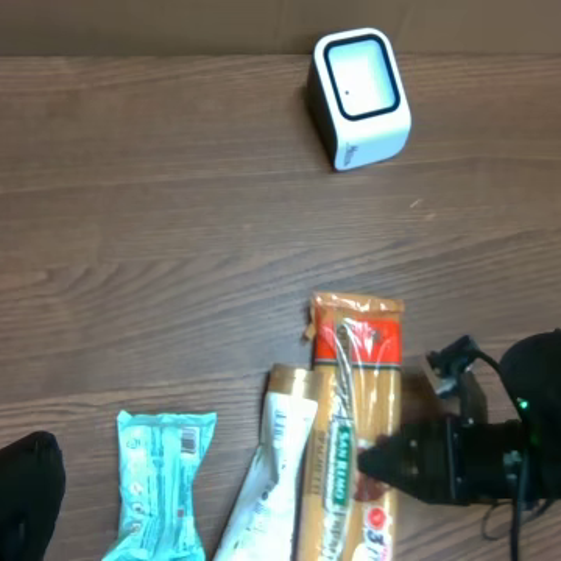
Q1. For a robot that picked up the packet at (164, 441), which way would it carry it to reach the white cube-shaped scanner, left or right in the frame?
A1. right

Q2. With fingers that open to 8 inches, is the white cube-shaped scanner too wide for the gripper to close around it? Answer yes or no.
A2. no

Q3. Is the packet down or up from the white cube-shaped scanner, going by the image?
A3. down

